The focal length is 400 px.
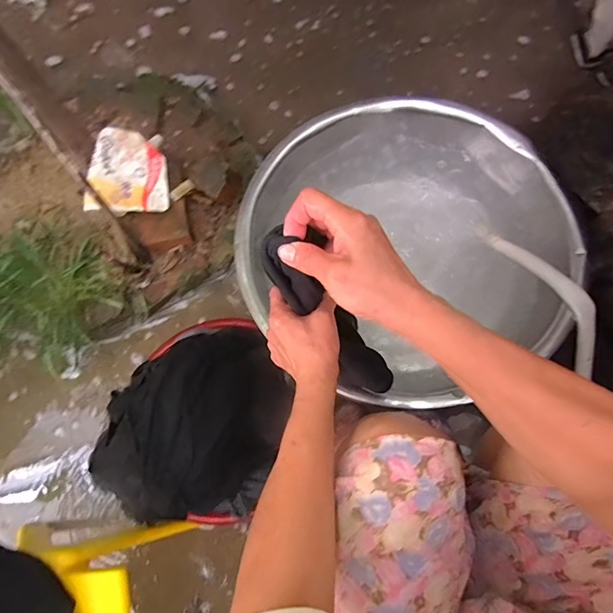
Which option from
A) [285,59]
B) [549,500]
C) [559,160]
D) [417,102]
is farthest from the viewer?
[285,59]

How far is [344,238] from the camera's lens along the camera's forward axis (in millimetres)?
301

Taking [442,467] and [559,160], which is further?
[559,160]

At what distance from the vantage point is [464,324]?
29.0cm

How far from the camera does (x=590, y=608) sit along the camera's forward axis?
317 mm

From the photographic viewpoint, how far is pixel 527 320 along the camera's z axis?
0.755m

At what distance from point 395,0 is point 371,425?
1264 millimetres

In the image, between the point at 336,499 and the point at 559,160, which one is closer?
the point at 336,499

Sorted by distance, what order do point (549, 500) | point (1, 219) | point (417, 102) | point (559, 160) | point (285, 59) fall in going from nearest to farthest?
point (549, 500), point (559, 160), point (417, 102), point (1, 219), point (285, 59)

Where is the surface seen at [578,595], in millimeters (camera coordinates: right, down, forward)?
(245, 260, 320)

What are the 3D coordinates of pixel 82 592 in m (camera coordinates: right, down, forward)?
(-0.277, 0.359, 0.501)

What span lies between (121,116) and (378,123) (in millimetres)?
607

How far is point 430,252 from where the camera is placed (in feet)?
2.784

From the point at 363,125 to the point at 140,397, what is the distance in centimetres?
69.2

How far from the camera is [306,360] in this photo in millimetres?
405

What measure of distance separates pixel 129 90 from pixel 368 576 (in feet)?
3.904

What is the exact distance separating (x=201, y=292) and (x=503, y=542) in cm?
74.6

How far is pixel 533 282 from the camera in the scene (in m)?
0.753

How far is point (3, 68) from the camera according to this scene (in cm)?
67.8

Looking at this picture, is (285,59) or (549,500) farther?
(285,59)

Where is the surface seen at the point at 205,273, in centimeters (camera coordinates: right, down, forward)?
(-22.1, -6.7, 93.0)

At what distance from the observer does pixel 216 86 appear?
1.125 m

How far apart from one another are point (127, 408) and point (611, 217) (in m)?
0.807
